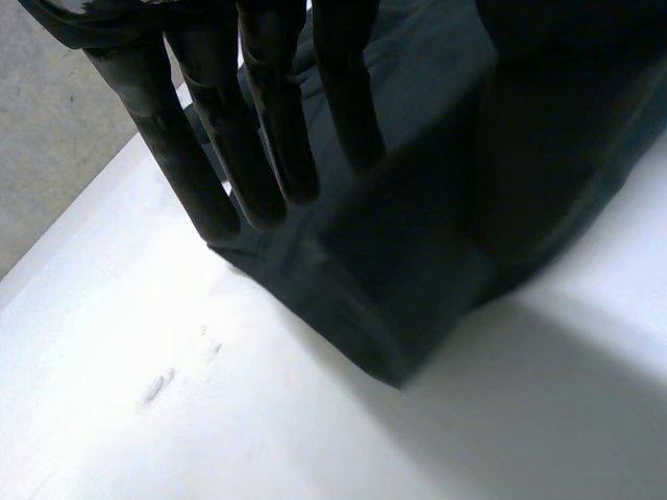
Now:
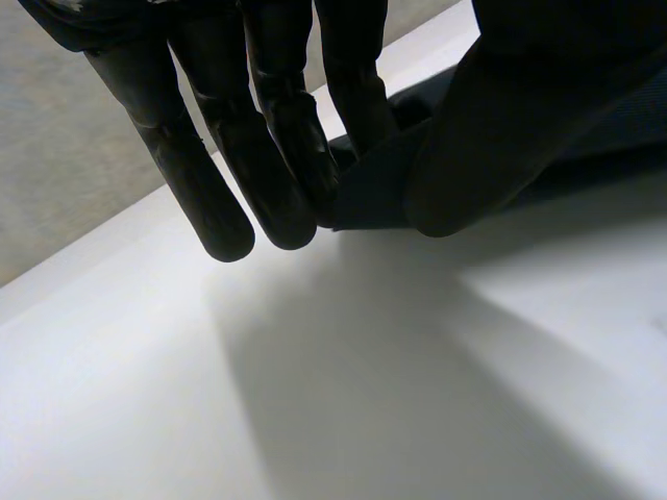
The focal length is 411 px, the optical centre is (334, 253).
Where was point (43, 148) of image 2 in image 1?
[5, 162]
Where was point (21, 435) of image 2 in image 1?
[66, 315]
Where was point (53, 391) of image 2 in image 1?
[74, 296]
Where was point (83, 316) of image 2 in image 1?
[77, 261]
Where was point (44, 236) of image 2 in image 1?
[28, 226]
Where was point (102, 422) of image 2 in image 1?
[102, 295]
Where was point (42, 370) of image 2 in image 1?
[64, 292]
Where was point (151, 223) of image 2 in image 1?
[102, 198]
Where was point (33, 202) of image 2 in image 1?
[12, 203]
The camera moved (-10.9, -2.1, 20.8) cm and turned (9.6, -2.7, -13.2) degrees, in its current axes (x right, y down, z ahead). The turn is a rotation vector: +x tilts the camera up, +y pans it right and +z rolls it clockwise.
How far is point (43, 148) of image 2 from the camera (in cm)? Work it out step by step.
Same point in image 1: (5, 162)
Lens distortion: small
Corrected for the turn = (5, 162) rotated by (-9.6, 2.7, 13.2) degrees = (66, 168)
Disparity in x = 66 - 43 = 23 px
Pixels from centre = 66 - 334 = -268 px
Depth = (focal length * move right - pixels from centre * move ahead) / disparity = (411 * (-10.9) - (-268) * 20.8) / 23 = (-4479.9 - (-5574.4)) / 23 = 1094.5 / 23 = 47.6 cm
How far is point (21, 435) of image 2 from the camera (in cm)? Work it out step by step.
Same point in image 1: (66, 315)
Lens distortion: small
Corrected for the turn = (66, 315) rotated by (-9.6, 2.7, 13.2) degrees = (71, 323)
Disparity in y = 323 - 435 = -112 px
Pixels from centre = 323 - 253 = 70 px
Depth = (focal length * move down - pixels from centre * move ahead) / disparity = (411 * (-2.1) - 70 * 20.8) / (-112) = (-863.1 - 1456) / (-112) = -2319.1 / (-112) = 20.7 cm
